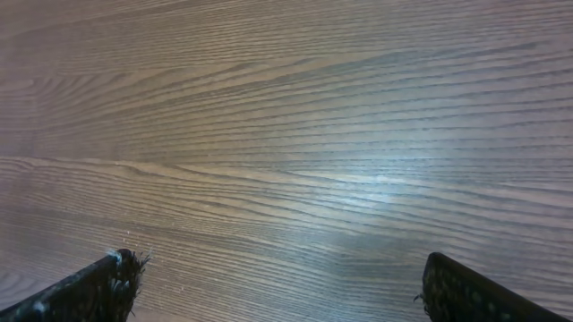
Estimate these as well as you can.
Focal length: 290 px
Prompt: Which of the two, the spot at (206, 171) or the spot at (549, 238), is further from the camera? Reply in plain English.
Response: I think the spot at (206, 171).

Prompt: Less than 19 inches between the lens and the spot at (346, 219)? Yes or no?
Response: yes

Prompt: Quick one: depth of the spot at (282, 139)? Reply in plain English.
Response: Around 11.8 inches.

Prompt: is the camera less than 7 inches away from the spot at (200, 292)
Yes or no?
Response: no

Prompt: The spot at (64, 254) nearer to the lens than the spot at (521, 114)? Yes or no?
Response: no

